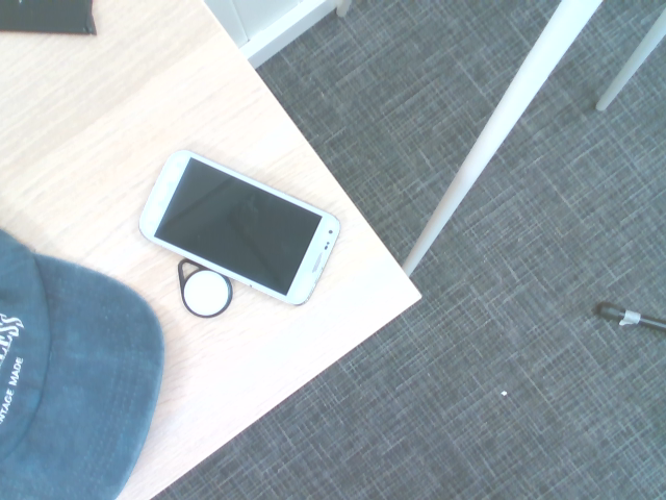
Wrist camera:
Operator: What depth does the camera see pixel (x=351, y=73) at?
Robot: Around 110.8 centimetres.
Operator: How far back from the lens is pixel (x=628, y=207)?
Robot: Around 106.8 centimetres.
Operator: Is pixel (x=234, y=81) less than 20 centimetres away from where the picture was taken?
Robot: Nope.
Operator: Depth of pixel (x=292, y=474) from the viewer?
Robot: Around 105.3 centimetres.
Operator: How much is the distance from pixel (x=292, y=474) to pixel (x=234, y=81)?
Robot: Around 79.0 centimetres.
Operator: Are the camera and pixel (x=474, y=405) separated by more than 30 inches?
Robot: Yep.
